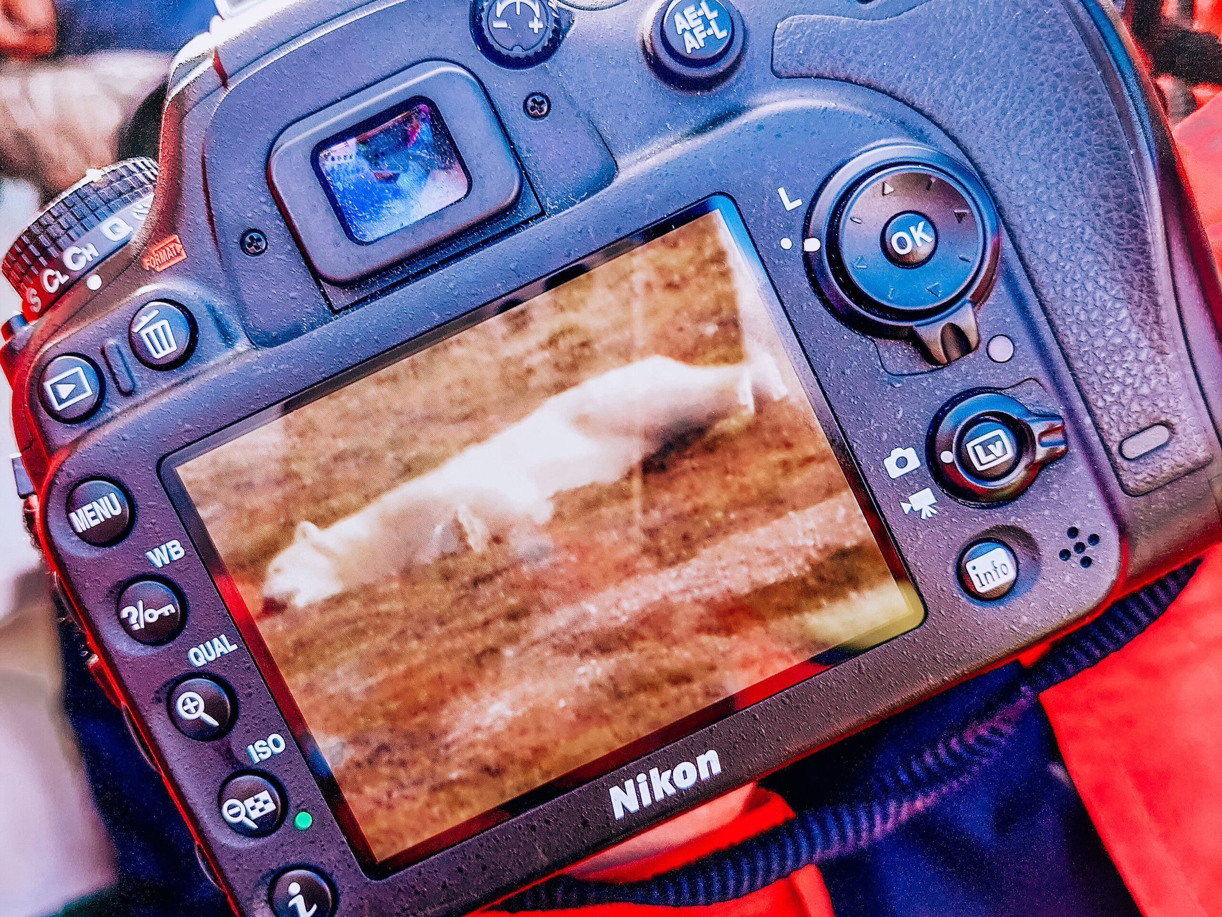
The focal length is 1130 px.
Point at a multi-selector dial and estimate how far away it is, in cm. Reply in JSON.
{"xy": [907, 247], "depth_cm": 11.7}
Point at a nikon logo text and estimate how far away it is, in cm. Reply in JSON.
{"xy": [662, 783], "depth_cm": 12.5}
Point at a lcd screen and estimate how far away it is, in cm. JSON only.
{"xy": [549, 542], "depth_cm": 12.2}
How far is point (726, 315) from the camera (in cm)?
11.9
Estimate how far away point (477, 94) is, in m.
0.12
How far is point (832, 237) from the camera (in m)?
0.12
